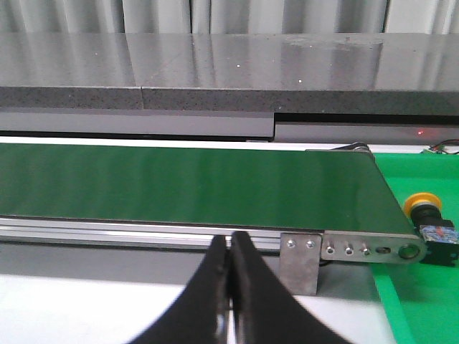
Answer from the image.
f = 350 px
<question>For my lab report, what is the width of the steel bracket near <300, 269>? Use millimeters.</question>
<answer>33 mm</answer>
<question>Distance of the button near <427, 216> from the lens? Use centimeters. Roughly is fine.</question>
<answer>37 cm</answer>
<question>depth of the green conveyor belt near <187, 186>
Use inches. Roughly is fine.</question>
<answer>14 in</answer>
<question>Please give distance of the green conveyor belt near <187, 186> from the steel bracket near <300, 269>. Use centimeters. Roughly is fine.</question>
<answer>13 cm</answer>
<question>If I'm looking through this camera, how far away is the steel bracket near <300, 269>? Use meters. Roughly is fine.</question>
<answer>0.31 m</answer>
